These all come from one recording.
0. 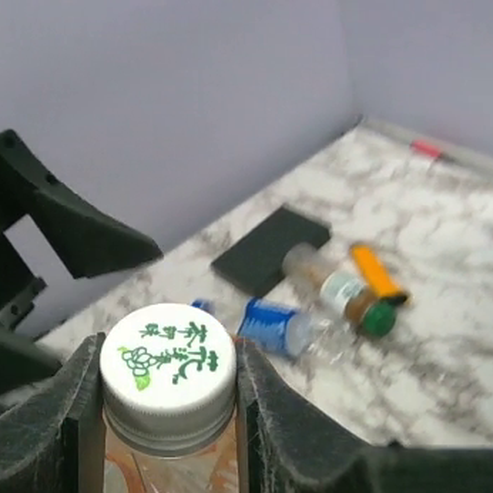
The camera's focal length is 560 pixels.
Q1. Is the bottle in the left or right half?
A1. right

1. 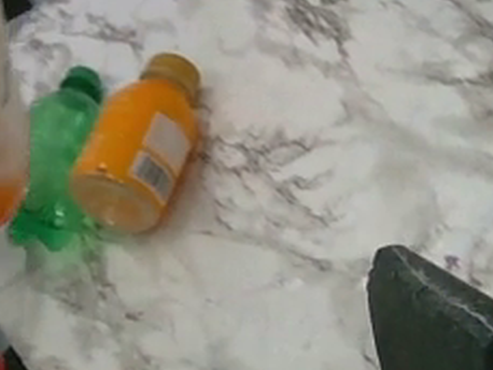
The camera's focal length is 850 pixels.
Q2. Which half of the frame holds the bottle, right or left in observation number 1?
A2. left

